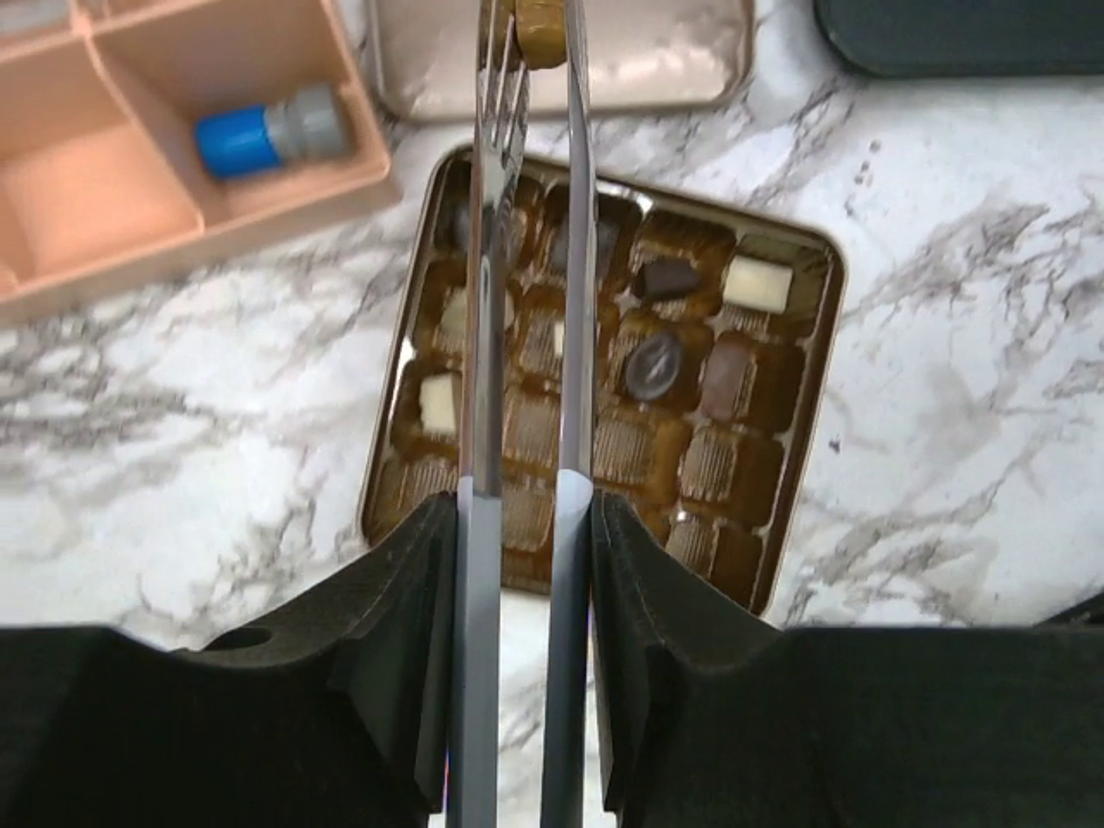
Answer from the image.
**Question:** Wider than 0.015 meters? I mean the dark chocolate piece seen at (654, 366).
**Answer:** Yes.

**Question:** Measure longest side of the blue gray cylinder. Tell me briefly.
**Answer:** Roughly 0.067 meters.

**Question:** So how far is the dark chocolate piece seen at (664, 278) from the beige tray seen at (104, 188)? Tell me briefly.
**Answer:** Around 0.252 meters, point to point.

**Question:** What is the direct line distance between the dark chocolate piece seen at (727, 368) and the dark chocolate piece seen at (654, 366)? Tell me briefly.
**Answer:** About 0.035 meters, straight-line.

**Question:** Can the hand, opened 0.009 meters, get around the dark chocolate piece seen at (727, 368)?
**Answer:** No.

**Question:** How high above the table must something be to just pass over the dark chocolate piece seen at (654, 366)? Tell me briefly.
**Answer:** Its top is 0.039 meters up.

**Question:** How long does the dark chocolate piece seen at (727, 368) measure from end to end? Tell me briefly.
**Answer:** My estimate is 0.038 meters.

